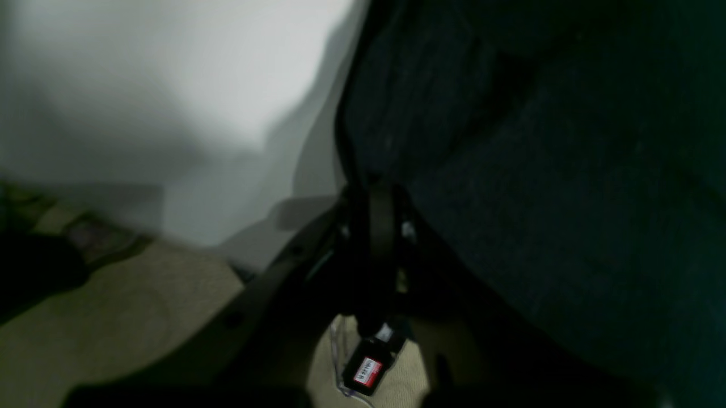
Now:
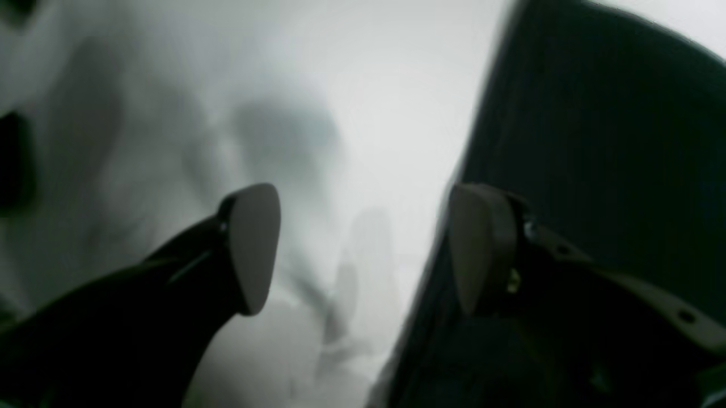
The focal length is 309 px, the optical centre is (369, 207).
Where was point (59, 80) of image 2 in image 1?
out of view
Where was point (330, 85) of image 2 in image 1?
out of view
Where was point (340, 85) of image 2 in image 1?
out of view
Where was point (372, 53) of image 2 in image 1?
out of view
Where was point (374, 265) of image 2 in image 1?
out of view
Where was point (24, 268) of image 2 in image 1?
out of view
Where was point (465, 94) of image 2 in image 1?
out of view
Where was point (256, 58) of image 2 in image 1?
out of view
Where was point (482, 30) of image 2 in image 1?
out of view
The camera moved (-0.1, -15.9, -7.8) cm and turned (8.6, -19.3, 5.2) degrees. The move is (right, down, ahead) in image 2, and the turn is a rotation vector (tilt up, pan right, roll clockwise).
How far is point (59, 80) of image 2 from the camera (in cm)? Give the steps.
In image 1: out of view, so can't triangulate
Estimated depth ≈ 20.9 cm
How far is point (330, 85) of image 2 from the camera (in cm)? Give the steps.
In image 1: out of view, so can't triangulate
Estimated depth ≈ 19.8 cm
